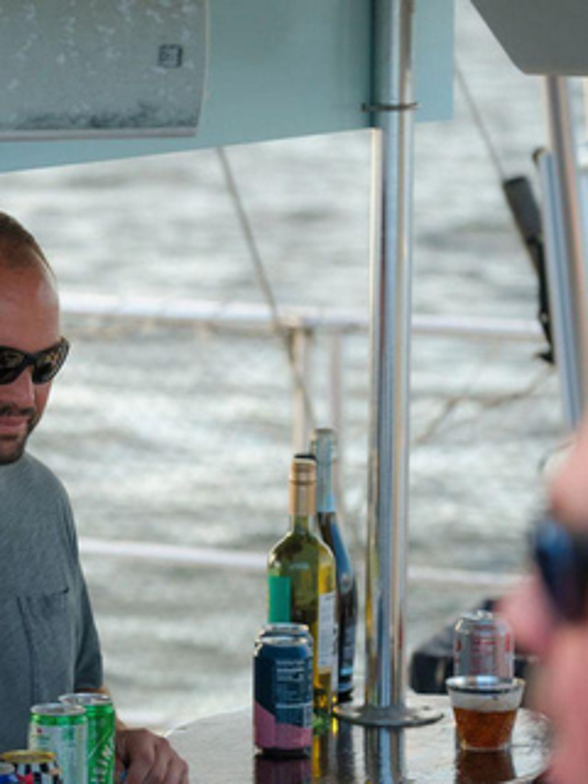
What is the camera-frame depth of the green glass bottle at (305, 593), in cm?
437.1
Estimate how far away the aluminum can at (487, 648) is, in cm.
434.8
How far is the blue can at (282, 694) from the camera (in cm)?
410.9
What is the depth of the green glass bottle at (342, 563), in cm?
454.3
